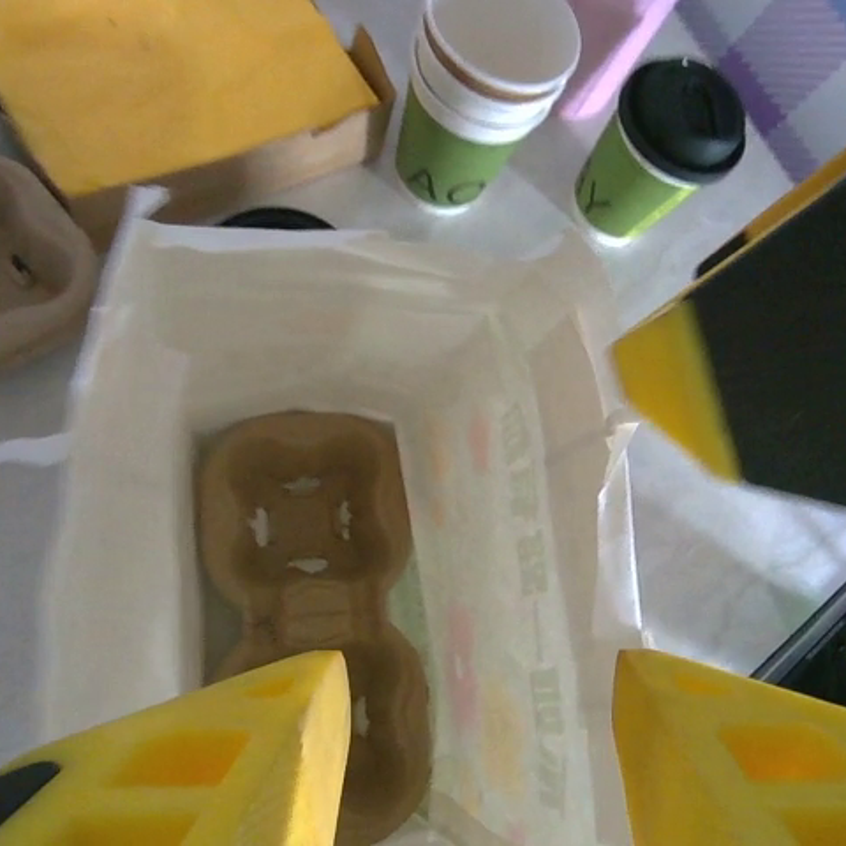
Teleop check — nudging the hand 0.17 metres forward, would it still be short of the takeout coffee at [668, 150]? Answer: Yes.
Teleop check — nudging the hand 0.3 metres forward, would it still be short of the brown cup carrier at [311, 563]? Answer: No.
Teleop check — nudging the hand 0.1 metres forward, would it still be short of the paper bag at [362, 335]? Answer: Yes.
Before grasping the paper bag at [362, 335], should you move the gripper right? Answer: No.
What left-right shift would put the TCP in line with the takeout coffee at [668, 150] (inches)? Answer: 4.7 inches right.
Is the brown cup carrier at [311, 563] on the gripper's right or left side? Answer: Left.
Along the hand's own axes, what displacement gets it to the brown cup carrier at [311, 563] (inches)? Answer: 3.7 inches left, 6.7 inches down, 9.9 inches forward.
